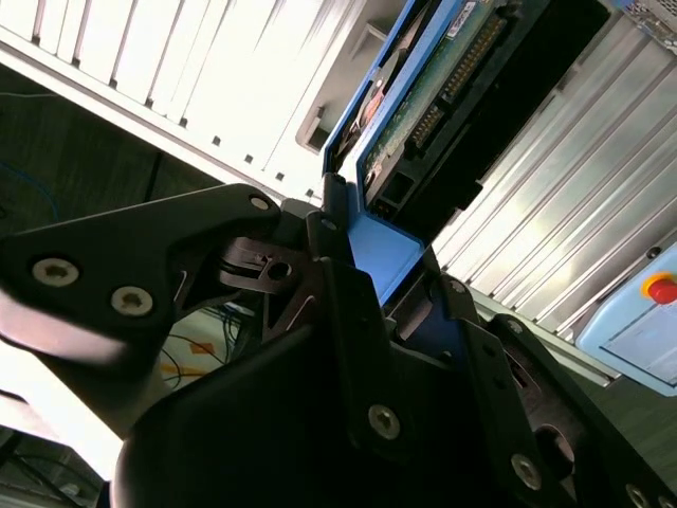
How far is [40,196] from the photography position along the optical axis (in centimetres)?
141.7

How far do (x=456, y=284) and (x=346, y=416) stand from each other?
77 millimetres

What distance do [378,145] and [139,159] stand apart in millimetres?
1369

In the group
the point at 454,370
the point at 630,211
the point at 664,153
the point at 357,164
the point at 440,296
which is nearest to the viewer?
the point at 454,370

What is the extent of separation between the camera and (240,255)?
106 mm

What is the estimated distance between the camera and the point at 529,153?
0.459m

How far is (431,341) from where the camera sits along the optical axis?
0.115 m

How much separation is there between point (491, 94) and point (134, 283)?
9.9cm

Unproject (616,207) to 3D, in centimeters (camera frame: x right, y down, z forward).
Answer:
(32.7, -5.2, 48.6)

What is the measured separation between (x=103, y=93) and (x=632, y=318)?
675mm

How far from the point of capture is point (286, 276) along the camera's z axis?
113 millimetres

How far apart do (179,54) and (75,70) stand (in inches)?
4.46

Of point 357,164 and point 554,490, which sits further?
point 357,164

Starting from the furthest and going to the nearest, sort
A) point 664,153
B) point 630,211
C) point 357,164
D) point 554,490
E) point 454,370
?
point 630,211, point 664,153, point 357,164, point 454,370, point 554,490

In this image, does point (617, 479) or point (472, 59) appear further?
point (472, 59)

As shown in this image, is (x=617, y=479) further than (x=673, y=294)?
No

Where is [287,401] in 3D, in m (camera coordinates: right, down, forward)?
(-0.008, 0.025, 0.069)

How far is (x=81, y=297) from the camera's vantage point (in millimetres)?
66

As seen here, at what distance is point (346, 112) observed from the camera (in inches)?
10.08

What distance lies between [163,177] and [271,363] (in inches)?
56.16

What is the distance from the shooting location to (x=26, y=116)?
128.3 centimetres

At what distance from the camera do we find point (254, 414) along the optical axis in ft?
0.212

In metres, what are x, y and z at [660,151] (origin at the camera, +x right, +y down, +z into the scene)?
(0.352, -0.109, 0.452)
